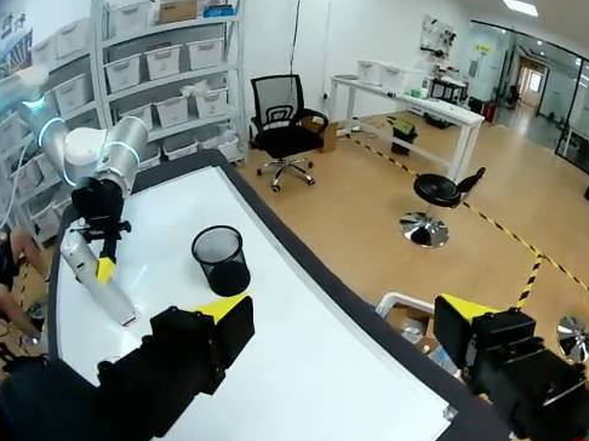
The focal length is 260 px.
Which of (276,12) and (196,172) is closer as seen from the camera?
(196,172)

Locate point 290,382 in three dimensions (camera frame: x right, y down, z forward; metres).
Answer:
(-0.016, 0.234, 0.318)

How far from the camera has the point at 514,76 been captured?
328.4 cm

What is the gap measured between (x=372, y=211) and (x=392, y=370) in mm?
1636

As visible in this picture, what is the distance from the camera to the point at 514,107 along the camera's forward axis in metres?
3.61

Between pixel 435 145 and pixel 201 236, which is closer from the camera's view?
pixel 201 236

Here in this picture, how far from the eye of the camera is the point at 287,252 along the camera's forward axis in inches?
20.30

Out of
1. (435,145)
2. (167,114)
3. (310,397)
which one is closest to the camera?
(310,397)

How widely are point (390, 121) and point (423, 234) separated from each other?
1.54 m

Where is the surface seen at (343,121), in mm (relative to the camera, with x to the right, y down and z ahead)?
(633, -1329, 3208)

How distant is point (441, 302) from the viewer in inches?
3.46

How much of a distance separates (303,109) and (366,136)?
1.29 meters

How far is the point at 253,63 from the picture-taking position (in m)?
2.32

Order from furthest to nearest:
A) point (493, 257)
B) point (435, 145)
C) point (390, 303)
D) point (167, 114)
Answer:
point (435, 145) > point (167, 114) > point (493, 257) > point (390, 303)

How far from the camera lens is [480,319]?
64 mm

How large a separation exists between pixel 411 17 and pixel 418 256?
12.629 ft

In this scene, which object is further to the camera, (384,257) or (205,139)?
(205,139)

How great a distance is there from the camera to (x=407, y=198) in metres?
1.97

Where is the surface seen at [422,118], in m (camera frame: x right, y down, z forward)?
(2.203, -1.811, 3.822)

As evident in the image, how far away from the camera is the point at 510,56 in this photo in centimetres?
303.2

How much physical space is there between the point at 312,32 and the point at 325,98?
910mm

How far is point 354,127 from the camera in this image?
3.13 meters

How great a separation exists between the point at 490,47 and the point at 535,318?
5.63m
